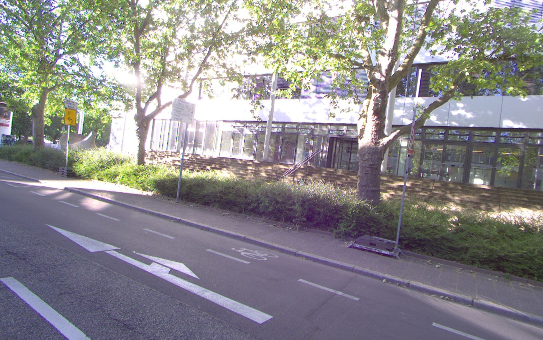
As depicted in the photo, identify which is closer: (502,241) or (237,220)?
(502,241)

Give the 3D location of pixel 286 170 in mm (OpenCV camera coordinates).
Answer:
(887, 66, 18602)

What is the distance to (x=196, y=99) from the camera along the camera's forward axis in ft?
97.8

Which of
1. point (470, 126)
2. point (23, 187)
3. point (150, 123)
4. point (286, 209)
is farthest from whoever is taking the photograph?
point (470, 126)

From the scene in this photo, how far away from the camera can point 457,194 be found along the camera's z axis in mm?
13693

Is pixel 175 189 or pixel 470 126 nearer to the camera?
pixel 175 189

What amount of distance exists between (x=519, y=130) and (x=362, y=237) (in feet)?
47.7

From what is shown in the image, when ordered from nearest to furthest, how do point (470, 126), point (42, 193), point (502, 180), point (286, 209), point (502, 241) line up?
1. point (502, 241)
2. point (286, 209)
3. point (42, 193)
4. point (470, 126)
5. point (502, 180)

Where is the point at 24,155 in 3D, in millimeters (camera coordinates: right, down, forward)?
(-14477, -781, 18517)

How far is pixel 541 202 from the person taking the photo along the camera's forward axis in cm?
1244

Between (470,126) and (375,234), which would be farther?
(470,126)

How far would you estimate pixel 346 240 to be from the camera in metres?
8.08

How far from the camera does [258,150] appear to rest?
32174mm

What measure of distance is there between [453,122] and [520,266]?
14016 mm

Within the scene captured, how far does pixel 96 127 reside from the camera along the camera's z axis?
189ft

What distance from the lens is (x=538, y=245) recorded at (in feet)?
21.8

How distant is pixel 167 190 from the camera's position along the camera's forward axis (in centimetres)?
1203

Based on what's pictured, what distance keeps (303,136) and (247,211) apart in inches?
604

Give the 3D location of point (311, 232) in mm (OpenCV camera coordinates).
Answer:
(1094, 1656, 8642)

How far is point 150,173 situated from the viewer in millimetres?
13208

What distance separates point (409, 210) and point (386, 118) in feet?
8.32

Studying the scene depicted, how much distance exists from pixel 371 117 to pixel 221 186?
5.54 meters

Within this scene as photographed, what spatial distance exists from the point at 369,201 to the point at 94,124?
190 feet
